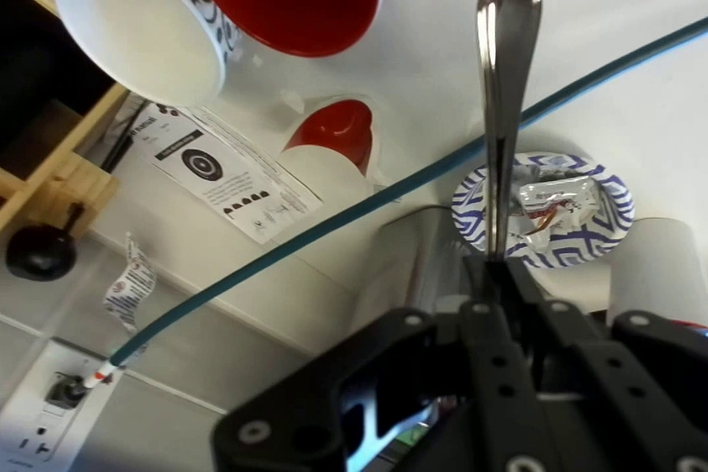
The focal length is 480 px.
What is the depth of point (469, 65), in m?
0.349
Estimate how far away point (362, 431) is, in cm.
10.2
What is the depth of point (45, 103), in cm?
40.4
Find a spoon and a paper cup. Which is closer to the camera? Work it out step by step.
Spoon: at (40, 250), depth ≈ 38.5 cm
Paper cup: at (159, 43), depth ≈ 25.7 cm
Depths: 25.7 < 38.5
Closer to the camera: paper cup
